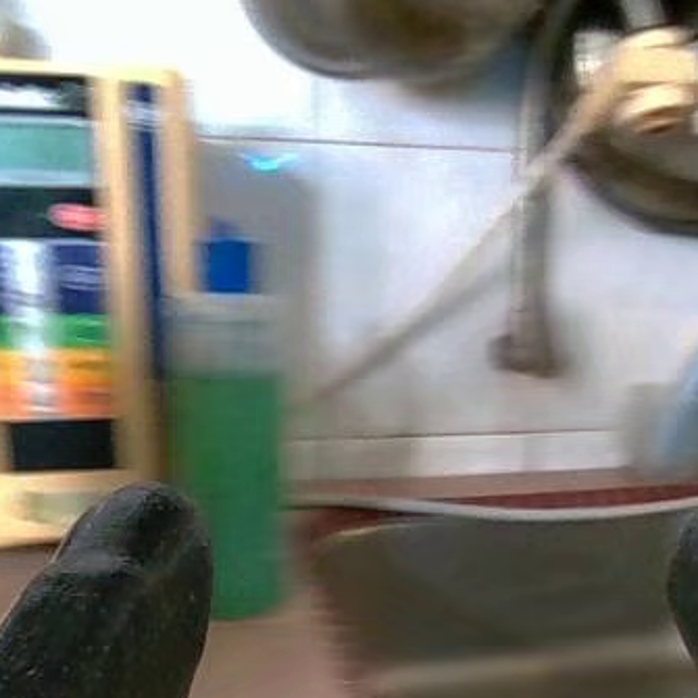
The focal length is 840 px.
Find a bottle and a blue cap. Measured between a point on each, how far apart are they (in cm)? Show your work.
Bottle: pixel (226, 401), depth ≈ 42.8 cm
Blue cap: pixel (226, 255), depth ≈ 42.4 cm
Gap across the image ≈ 7.3 cm
Depth gap = 42.8 − 42.4 = 0.4 cm
Distance = √(gap across the image² + depth gap²) = √(7.3² + 0.4²) = 7.3 cm
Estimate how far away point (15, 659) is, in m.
0.066
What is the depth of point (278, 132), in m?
0.650
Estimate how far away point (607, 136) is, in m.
0.655
